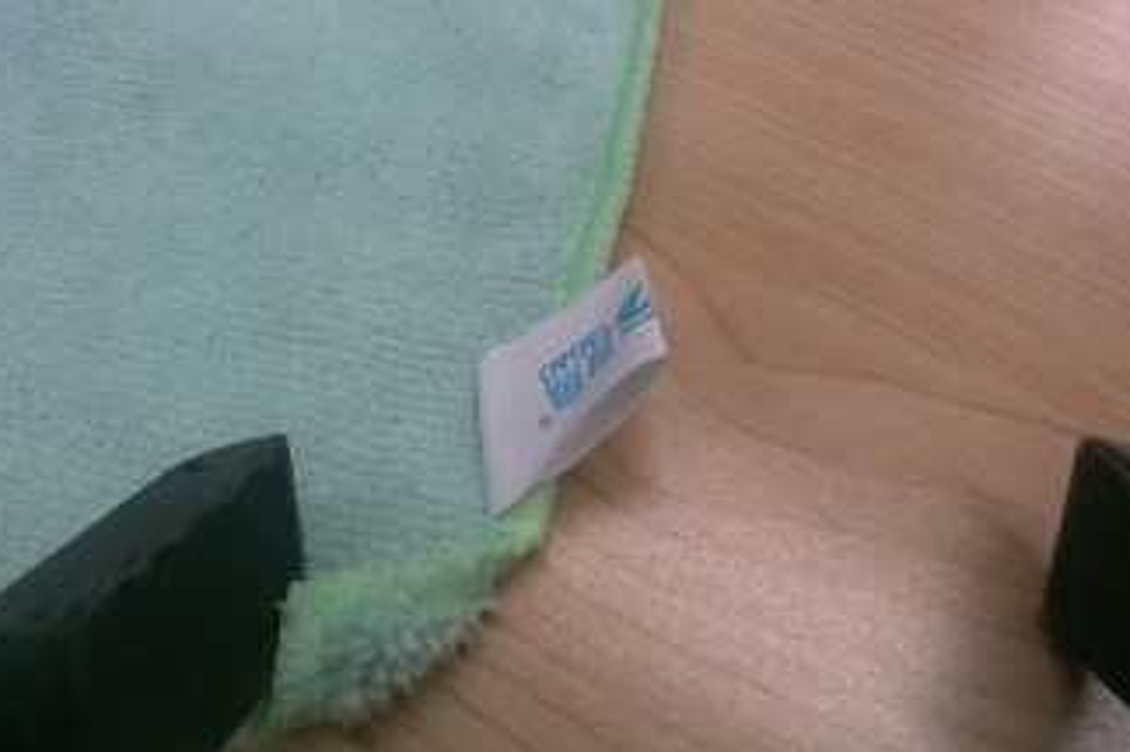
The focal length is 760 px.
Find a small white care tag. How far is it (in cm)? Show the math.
Location: (568, 376)
Edges: (529, 330), (600, 439)
Span in the image = √((600 - 529)² + (439 - 330)²) = 130 px
Physical span ≈ 1.6 cm
Distance = focal length · physical span / span in the image = 760 · 1.6 / 130 = 9.4 cm
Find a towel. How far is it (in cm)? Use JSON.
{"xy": [236, 204], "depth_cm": 12.4}
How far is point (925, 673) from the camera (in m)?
0.094
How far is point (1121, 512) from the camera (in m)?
0.074
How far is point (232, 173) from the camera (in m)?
0.127
